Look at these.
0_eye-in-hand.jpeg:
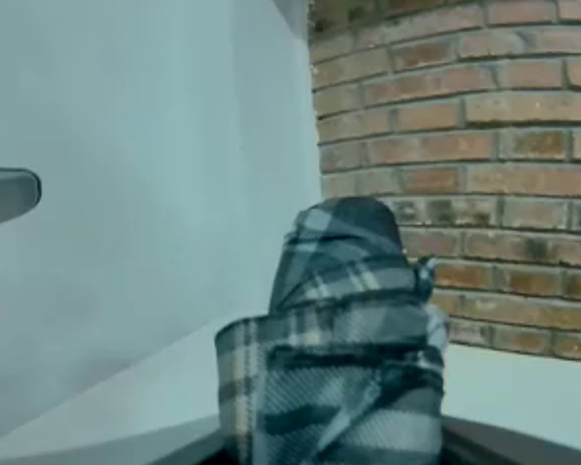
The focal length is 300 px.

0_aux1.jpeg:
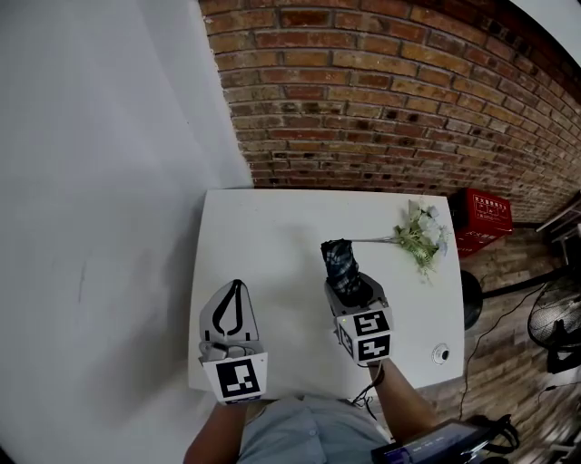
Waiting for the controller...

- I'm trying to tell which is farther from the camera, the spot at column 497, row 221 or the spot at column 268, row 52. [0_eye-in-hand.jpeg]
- The spot at column 268, row 52.
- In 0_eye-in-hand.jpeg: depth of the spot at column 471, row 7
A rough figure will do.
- Around 16 inches.
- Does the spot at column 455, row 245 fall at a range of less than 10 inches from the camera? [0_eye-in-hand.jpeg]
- No.
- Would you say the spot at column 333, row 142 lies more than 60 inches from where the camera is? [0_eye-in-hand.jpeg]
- No.
